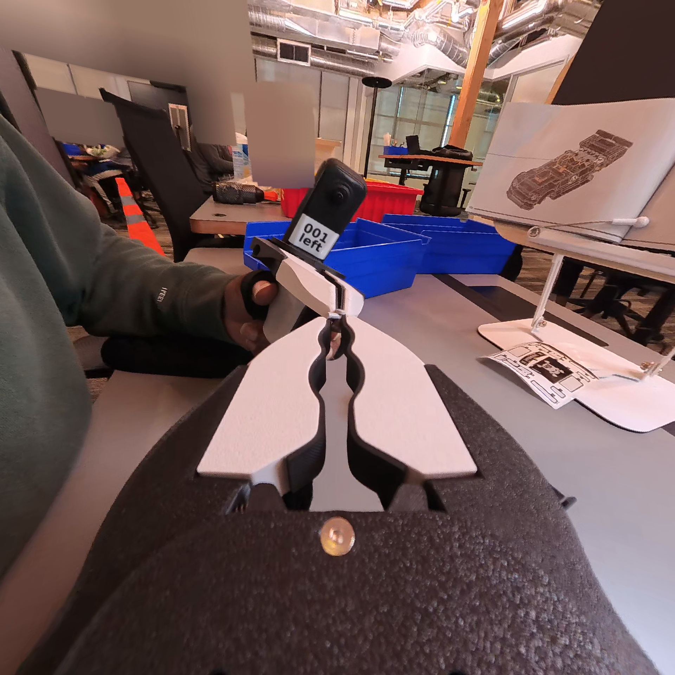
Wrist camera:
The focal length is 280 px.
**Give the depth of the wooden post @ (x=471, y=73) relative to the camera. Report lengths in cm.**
Estimated at 358.7 centimeters.

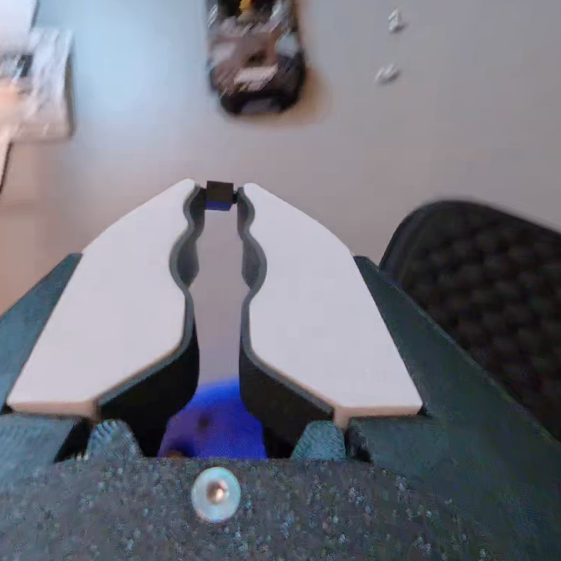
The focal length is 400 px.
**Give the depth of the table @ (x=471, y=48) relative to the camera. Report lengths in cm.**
Estimated at 31.6 centimeters.

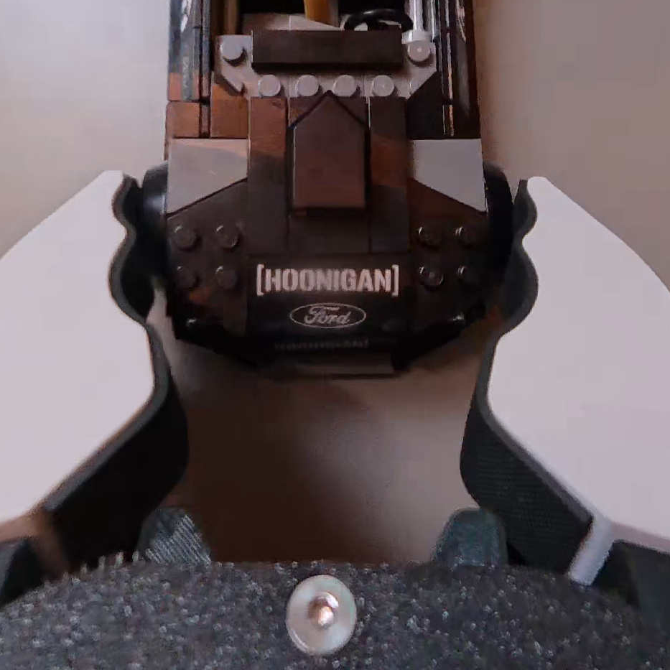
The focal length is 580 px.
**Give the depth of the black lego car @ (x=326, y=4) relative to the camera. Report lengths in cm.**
Estimated at 11.8 centimeters.

